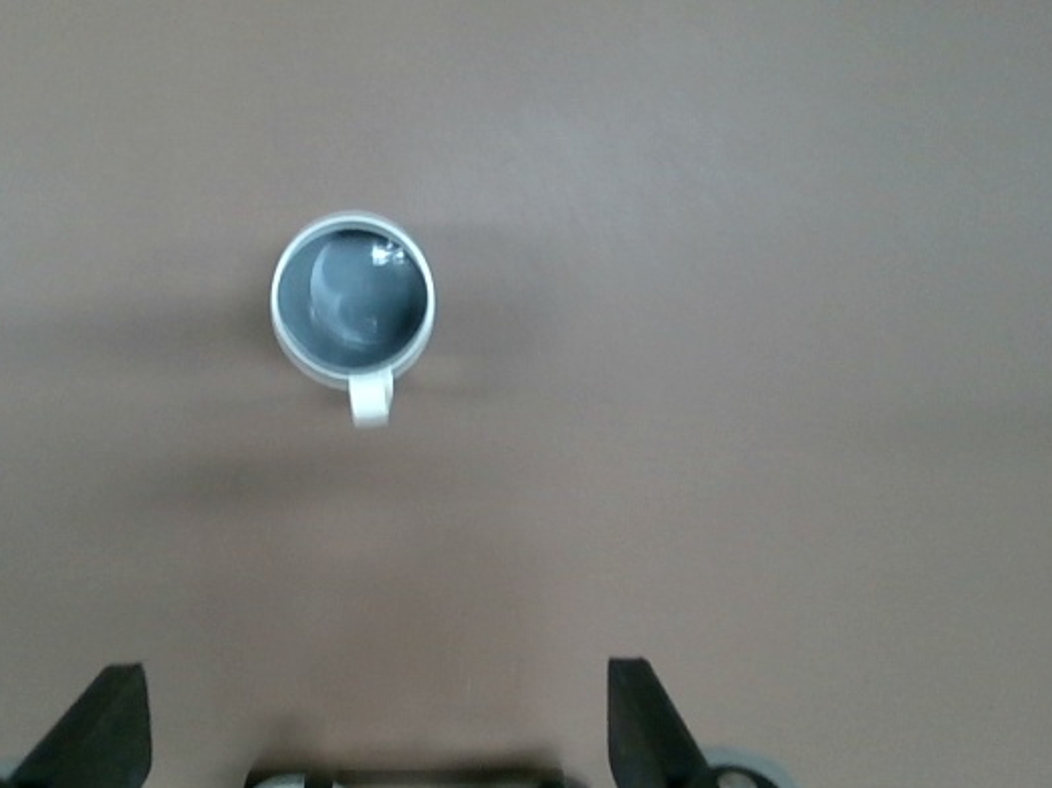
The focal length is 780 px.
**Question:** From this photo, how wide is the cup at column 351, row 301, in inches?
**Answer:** About 3.7 in.

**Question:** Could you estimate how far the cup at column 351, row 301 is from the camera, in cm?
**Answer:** About 47.5 cm.

